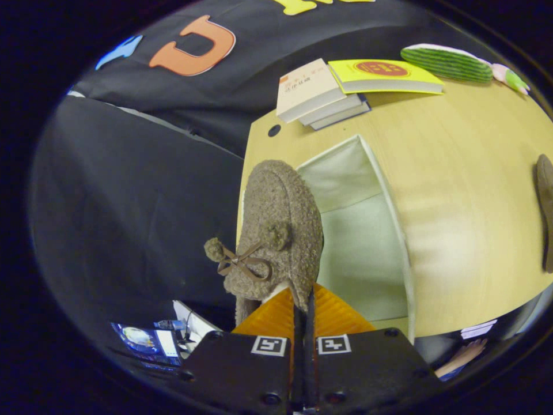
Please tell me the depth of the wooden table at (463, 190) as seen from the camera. 20.0 cm
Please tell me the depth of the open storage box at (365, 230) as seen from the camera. 31.3 cm
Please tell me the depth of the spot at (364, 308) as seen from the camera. 26.4 cm
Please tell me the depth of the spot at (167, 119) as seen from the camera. 73.0 cm
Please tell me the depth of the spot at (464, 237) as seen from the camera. 18.3 cm
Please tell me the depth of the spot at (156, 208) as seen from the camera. 75.2 cm
